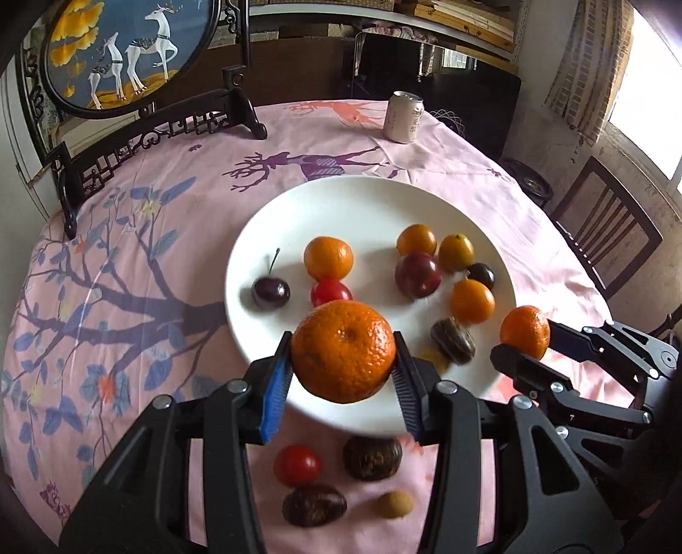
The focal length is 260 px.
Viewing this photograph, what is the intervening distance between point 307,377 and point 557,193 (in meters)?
1.642

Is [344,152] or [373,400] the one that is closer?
[373,400]

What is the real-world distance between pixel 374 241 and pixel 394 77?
2.759 meters

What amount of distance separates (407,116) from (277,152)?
229 mm

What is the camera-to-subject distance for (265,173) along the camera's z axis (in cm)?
32.3

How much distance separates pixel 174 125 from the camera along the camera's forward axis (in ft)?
1.099

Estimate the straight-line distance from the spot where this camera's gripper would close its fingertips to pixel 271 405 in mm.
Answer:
61

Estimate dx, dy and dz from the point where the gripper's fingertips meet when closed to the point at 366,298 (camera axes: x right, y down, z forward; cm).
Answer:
(2.2, -1.1, 9.1)

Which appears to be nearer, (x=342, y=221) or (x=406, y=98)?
(x=342, y=221)

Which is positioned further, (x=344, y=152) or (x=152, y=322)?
(x=344, y=152)

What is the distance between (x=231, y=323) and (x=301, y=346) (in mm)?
91

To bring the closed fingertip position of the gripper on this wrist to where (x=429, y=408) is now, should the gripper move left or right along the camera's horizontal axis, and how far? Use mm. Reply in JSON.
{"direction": "right", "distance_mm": 28}

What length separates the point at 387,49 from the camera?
199.5cm

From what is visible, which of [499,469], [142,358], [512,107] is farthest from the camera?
[512,107]

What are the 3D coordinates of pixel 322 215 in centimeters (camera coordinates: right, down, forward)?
(-1.9, -5.6, 26.5)

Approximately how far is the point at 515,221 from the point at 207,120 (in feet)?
1.774

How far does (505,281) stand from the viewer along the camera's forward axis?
216 mm

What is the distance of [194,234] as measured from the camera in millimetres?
250

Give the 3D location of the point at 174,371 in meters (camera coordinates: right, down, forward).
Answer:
(-0.133, 0.081, 0.168)

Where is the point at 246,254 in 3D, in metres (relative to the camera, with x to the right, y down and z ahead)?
(-0.079, -0.013, 0.209)

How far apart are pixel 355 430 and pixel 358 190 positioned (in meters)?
0.235

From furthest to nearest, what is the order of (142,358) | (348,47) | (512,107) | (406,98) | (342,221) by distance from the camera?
(512,107) > (348,47) > (406,98) > (342,221) > (142,358)

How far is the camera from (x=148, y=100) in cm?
26.3

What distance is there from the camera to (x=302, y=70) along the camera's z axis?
2.744 feet

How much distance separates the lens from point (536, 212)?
336mm

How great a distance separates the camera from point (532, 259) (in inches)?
10.78

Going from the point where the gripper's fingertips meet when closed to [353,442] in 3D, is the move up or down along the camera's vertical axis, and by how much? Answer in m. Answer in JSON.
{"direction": "down", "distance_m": 0.077}
